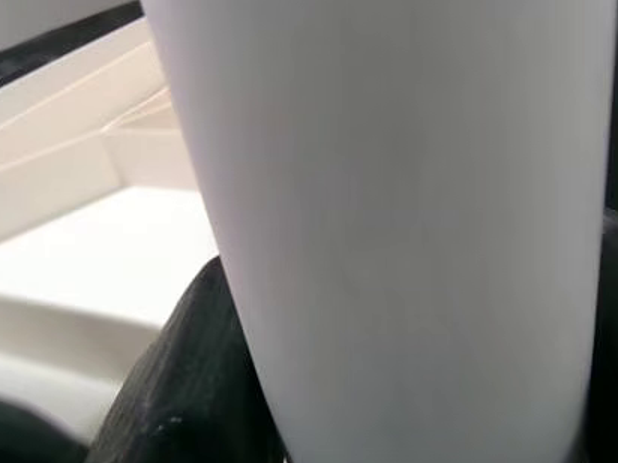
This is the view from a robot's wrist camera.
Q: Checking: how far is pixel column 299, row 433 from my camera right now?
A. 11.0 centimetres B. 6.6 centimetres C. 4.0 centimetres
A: B
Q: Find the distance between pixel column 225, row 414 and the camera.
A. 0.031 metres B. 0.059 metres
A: B
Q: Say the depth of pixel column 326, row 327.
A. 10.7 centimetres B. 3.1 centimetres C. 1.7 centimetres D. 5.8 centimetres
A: D
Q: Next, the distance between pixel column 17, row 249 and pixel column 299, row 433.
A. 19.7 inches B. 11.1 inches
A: B
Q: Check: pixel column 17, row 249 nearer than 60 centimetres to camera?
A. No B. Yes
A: B
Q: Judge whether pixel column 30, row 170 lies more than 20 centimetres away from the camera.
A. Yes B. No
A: A
